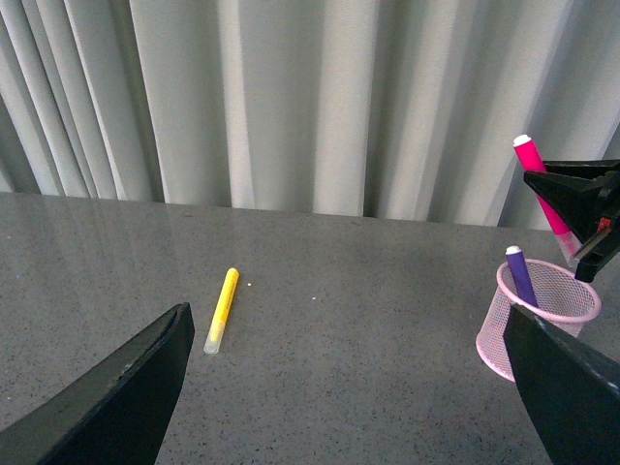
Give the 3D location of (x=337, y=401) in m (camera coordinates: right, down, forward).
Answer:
(0.026, 0.152, 0.358)

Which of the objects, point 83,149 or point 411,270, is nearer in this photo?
point 411,270

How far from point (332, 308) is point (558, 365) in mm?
392

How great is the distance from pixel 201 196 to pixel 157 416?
64.3 centimetres

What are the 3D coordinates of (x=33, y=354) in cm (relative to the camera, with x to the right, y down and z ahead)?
(-28.2, 11.8, 39.1)

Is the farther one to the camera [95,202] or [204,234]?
[95,202]

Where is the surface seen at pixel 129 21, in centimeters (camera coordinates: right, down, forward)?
(-25.7, -30.9, 54.6)

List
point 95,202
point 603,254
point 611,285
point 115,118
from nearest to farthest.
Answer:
point 603,254 → point 611,285 → point 115,118 → point 95,202

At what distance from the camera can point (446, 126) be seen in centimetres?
59.3

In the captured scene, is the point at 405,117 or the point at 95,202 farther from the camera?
the point at 95,202

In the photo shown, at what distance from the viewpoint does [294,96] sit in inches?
23.22

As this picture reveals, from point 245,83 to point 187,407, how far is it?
42.3 centimetres

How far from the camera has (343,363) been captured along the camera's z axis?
39.6cm

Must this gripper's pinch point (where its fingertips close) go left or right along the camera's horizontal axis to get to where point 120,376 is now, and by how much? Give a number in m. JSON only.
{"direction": "left", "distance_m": 0.044}

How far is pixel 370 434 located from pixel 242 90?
46.9 cm

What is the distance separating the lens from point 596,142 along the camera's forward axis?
0.570 meters

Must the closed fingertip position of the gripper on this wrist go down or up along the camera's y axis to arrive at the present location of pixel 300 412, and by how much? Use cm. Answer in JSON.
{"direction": "down", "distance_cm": 13.5}

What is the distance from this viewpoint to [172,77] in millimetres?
560

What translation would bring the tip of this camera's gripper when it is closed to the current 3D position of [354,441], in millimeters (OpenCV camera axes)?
(29, 151, 225)

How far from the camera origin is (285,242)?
59.3 cm

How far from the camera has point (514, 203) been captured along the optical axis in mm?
679

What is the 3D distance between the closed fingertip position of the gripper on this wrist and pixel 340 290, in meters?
0.400

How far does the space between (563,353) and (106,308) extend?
47.6 centimetres

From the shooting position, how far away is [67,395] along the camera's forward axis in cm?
6.6

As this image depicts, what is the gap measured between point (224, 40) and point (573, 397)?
57.3cm

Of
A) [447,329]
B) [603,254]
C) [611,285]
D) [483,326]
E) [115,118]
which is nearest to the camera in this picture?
[603,254]

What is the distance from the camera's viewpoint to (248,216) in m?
0.661
